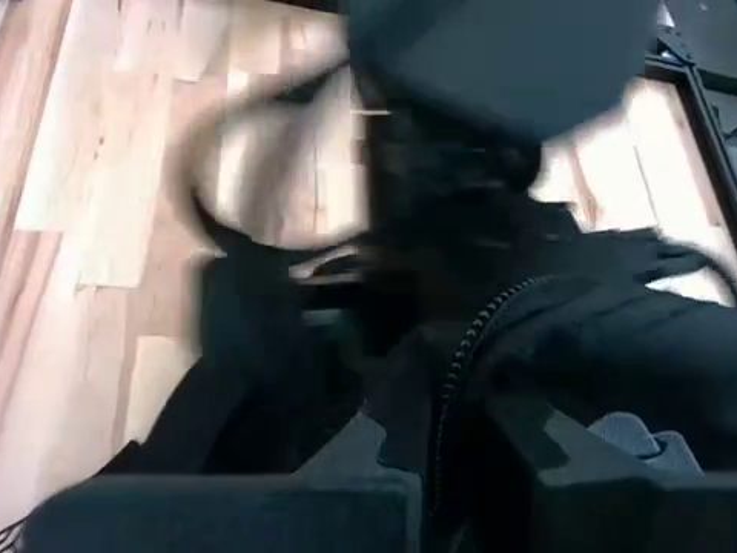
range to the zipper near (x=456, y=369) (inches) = 3.6
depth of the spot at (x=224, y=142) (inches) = 16.4
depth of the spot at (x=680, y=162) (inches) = 22.1
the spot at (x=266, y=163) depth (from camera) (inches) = 16.5
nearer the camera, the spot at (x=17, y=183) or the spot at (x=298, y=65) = spot at (x=17, y=183)
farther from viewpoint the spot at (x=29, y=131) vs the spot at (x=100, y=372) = spot at (x=29, y=131)
